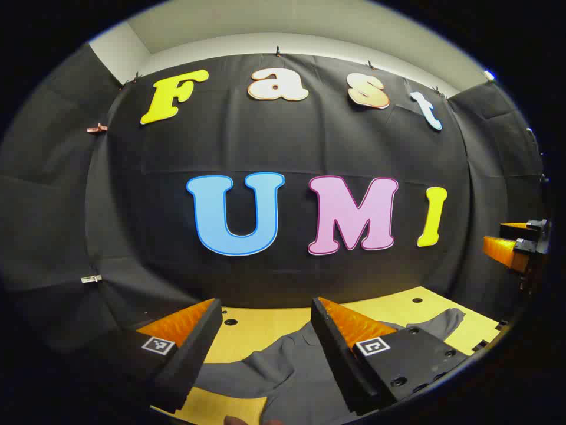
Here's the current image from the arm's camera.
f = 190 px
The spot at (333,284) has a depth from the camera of 70.5 cm.
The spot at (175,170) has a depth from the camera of 59.2 cm.
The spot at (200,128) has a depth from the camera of 58.3 cm.
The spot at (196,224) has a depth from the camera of 61.4 cm.
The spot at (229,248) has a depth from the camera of 63.2 cm.
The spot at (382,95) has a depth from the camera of 62.0 cm.
